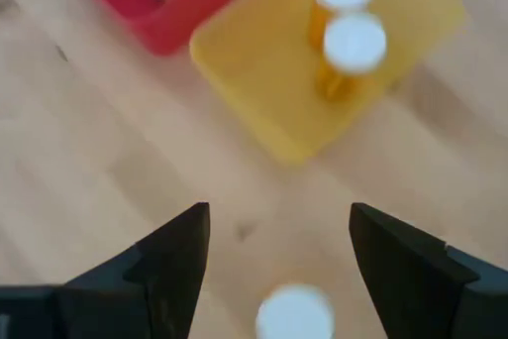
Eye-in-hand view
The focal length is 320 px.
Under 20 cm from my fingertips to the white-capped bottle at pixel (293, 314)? yes
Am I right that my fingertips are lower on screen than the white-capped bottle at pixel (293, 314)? no
